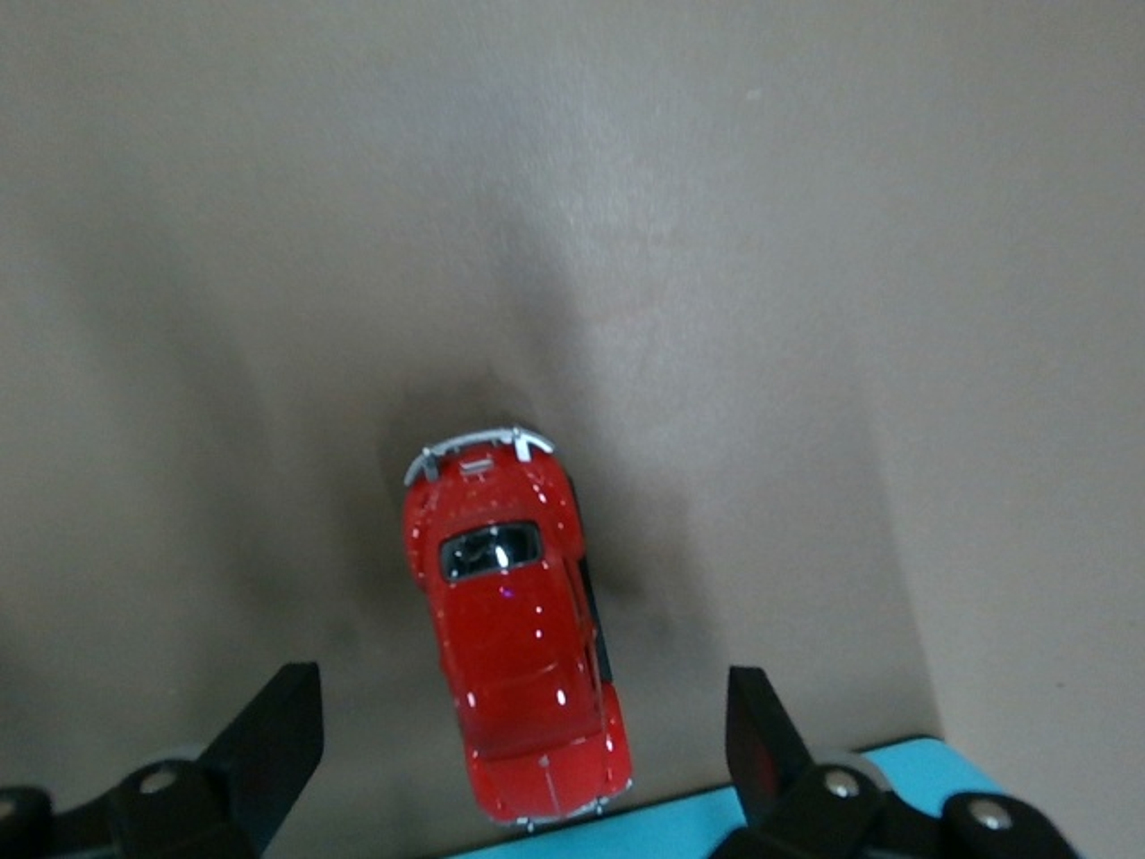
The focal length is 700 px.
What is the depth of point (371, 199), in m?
0.18
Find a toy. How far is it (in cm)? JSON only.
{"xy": [494, 537], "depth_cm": 16.2}
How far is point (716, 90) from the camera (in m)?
0.18
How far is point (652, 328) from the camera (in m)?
0.19
